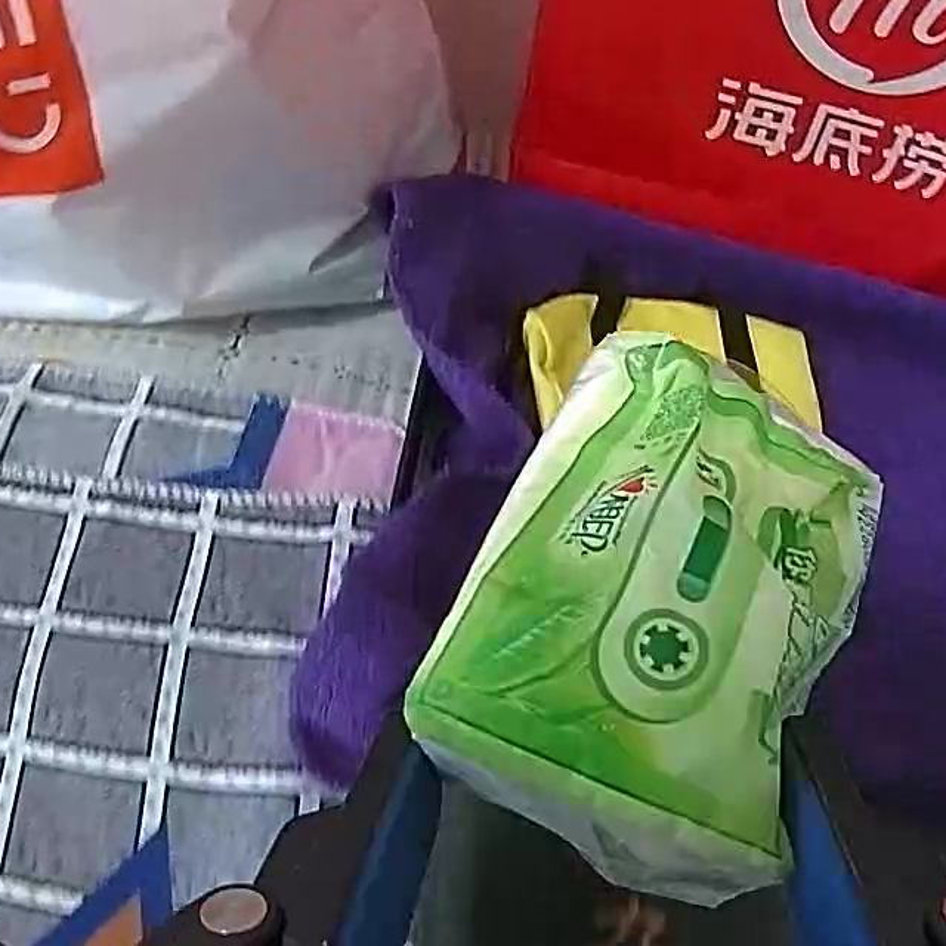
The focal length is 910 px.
Is the breadth of the green tissue pack smaller than 3.9 inches?
yes
